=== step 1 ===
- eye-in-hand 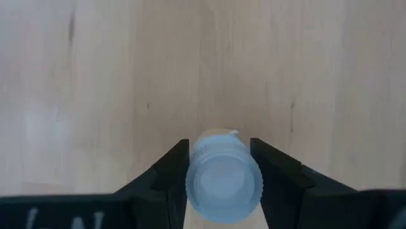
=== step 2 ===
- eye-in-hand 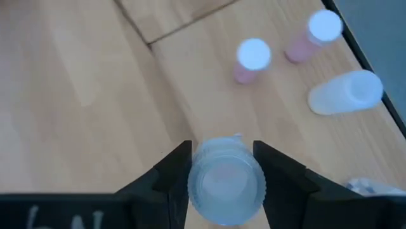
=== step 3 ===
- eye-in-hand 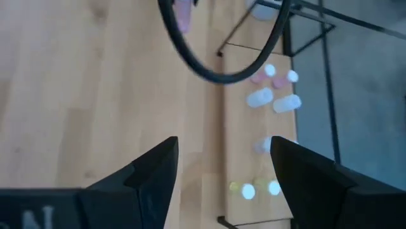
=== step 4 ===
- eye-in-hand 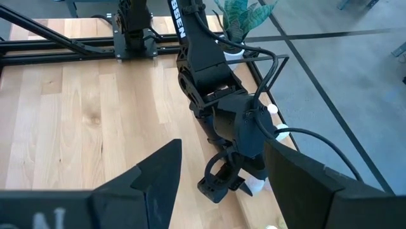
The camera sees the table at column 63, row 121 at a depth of 0.513 m.
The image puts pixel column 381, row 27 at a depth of 2.888 m.
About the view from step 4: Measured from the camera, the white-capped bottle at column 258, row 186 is 0.381 m away.
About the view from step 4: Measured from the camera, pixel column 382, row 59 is 2.501 m away.
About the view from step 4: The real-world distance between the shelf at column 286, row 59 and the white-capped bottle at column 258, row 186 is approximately 0.323 m.
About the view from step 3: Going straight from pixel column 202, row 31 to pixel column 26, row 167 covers 0.476 m.
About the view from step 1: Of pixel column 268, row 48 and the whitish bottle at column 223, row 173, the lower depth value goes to the whitish bottle at column 223, row 173.
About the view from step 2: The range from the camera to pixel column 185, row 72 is 0.232 m.
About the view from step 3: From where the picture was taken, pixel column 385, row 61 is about 2.362 m away.
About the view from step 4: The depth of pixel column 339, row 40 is 2.536 m.
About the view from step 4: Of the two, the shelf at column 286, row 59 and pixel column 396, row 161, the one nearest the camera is the shelf at column 286, row 59.
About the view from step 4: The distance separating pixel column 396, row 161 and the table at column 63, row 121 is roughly 2.401 m.
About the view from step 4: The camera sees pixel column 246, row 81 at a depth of 0.691 m.
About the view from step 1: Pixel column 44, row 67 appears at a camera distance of 0.162 m.
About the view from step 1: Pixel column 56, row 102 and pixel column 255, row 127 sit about 0.157 m from each other.
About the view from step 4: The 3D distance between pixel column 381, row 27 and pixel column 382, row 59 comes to 0.741 m.
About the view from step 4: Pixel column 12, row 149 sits 0.460 m from the camera.
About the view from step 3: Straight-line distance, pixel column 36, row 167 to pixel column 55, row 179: 0.038 m.
